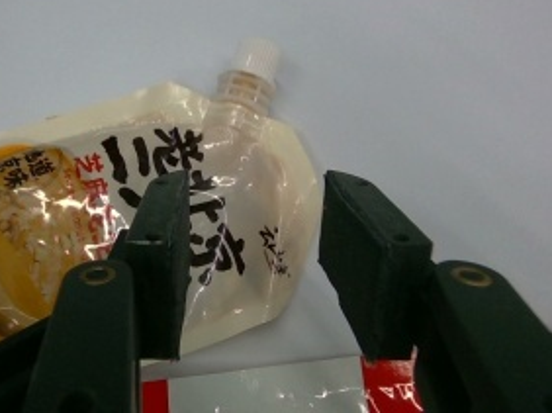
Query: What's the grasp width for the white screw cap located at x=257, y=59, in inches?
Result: 0.6
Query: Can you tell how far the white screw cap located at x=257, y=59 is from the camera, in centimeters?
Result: 15.3
